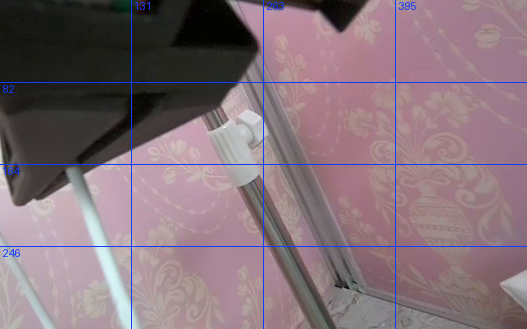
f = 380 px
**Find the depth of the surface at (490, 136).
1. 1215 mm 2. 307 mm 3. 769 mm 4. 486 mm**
4.

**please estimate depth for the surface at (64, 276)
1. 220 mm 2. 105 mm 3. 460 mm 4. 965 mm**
3.

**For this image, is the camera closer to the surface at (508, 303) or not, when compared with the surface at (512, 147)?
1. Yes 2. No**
2.

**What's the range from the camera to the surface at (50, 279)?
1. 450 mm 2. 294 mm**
1.

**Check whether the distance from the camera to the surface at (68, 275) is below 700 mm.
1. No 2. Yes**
2.

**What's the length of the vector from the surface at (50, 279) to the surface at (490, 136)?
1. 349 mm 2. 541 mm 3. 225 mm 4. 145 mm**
2.

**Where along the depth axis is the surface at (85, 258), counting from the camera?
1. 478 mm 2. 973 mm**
1.

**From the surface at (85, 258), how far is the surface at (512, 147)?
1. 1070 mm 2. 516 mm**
2.

